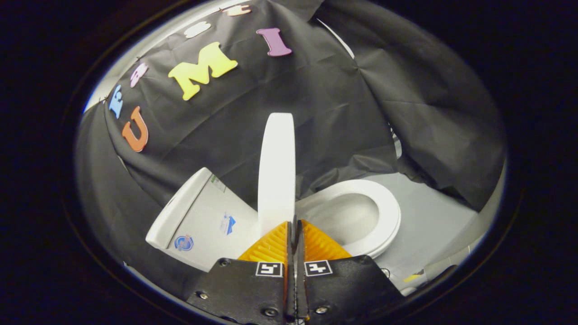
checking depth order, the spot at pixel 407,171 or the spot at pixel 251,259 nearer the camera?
The spot at pixel 251,259
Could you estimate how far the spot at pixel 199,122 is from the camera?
About 623 millimeters
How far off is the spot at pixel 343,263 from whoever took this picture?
About 63 millimeters
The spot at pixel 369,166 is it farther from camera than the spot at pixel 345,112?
Yes
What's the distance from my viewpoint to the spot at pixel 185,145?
About 656 millimeters
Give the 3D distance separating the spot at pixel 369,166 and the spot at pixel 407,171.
About 261 millimeters
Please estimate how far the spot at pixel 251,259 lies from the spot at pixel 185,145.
About 848 millimeters
